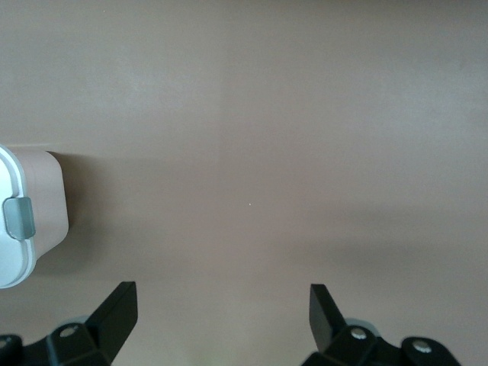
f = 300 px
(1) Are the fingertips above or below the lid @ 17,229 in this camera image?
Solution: Below
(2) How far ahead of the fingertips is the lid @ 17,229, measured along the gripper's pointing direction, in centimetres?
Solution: 27.1 cm
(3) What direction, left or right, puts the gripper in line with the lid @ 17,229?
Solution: Left
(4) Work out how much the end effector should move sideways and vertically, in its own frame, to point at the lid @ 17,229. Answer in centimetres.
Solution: Left 32.5 cm, then down 3.8 cm
